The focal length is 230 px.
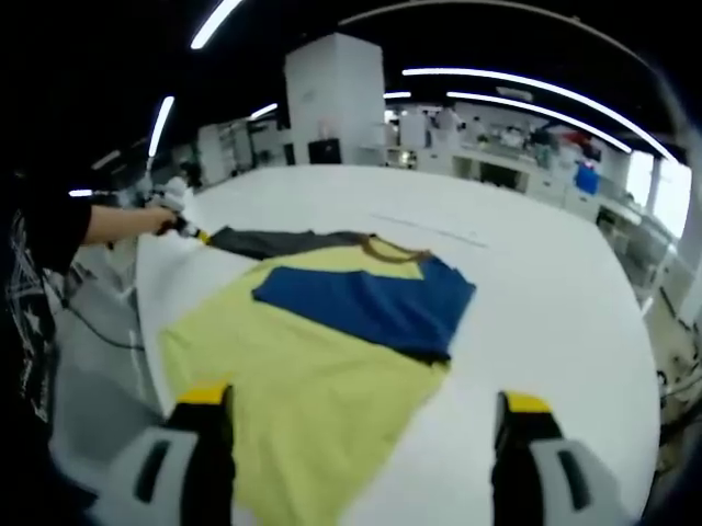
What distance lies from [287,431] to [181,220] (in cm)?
52.8

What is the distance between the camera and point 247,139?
14.978 feet

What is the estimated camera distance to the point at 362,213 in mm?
581

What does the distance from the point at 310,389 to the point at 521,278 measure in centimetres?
36.8

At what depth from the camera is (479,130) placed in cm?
432.2

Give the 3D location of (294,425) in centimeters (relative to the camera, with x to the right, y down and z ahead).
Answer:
(-6.2, 13.2, 18.1)

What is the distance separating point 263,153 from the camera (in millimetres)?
4954

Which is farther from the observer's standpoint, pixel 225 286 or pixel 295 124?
pixel 295 124

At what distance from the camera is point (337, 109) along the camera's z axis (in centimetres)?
221.4

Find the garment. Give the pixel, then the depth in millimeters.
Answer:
(329, 362), 239 millimeters

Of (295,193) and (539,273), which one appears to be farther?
(295,193)

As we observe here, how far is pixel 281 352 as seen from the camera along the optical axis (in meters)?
0.251

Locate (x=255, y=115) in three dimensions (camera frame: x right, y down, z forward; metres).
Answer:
(-2.713, -4.359, 4.278)

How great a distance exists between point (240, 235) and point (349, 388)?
0.494 metres

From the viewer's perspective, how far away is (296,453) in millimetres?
158

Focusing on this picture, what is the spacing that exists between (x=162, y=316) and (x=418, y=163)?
2492mm

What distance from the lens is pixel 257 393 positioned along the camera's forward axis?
0.677 ft

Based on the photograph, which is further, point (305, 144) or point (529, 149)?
point (529, 149)
